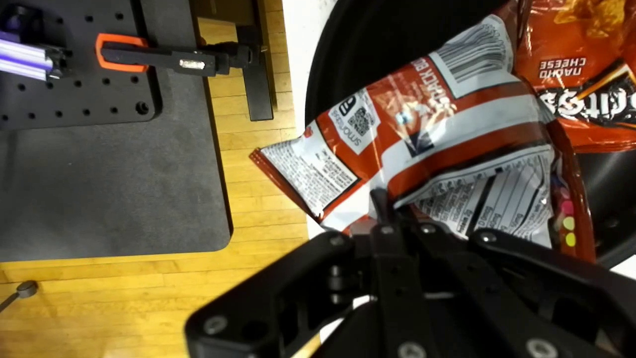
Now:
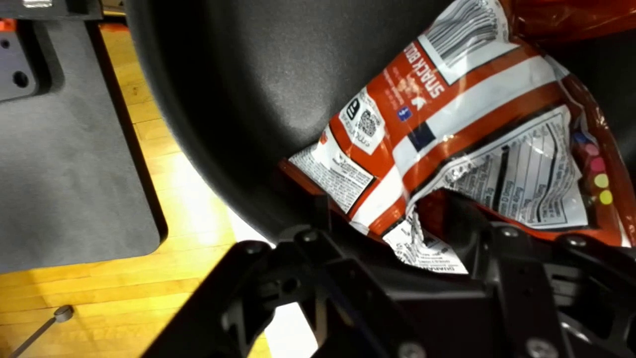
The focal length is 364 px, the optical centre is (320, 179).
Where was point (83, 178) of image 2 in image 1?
[173, 187]
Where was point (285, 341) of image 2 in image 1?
hidden
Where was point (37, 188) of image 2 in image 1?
[129, 191]
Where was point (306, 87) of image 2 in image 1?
hidden
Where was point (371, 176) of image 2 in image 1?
moved
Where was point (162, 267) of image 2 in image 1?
hidden
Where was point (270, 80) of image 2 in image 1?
hidden
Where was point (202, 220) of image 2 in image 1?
hidden
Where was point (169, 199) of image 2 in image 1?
hidden
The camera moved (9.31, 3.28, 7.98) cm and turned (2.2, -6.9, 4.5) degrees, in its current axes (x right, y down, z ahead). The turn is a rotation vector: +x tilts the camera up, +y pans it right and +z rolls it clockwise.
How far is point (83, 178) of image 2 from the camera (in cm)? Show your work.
Match in image 1: (173, 187)
Lens distortion: small
Without the rotation = (173, 187) rotated by (-2.2, 6.9, -4.5) degrees = (223, 210)
Parallax in x = 223 - 83 = 140 px
Pixels from centre = 223 - 320 = -97 px
Depth = (focal length × move right - pixels from centre × move ahead) / parallax = (364 × 9.31 - (-97) × 7.98) / 140 = (3388.84 - (-774.06)) / 140 = 4162.9 / 140 = 29.7 cm
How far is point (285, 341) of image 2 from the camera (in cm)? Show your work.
Match in image 1: hidden, so can't triangulate
Estimated depth ≈ 28.5 cm
